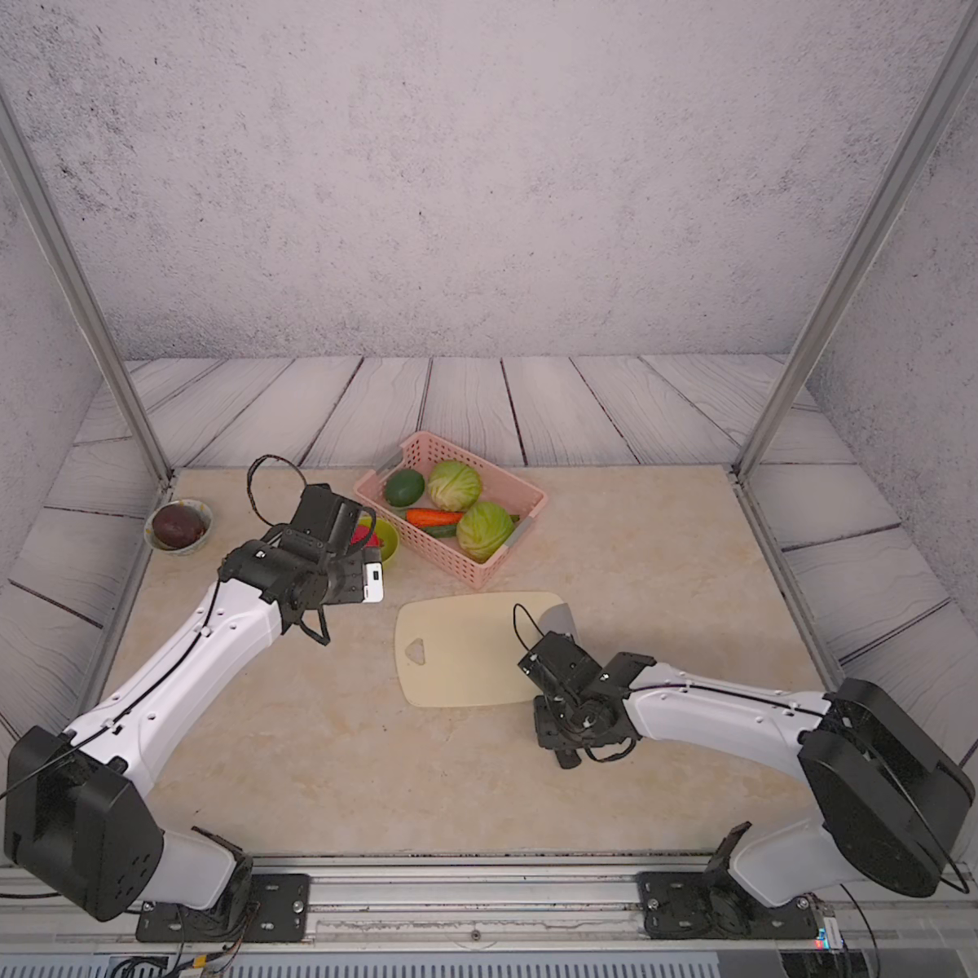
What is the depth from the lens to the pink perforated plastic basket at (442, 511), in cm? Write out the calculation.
Physical size: about 24.3 cm
Opposite edges: (412, 567), (471, 455)
Size in the image = sqrt((471 - 412)^2 + (567 - 455)^2) = 127 px
Focal length: about 620 px
Depth = focal length * physical size / size in the image = 620 * 24.3 / 127 = 118.6 cm
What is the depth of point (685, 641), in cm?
98.9
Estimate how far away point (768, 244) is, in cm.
92.8
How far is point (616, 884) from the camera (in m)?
0.772
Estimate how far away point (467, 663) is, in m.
0.951
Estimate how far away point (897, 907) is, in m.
0.755
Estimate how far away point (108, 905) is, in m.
0.423
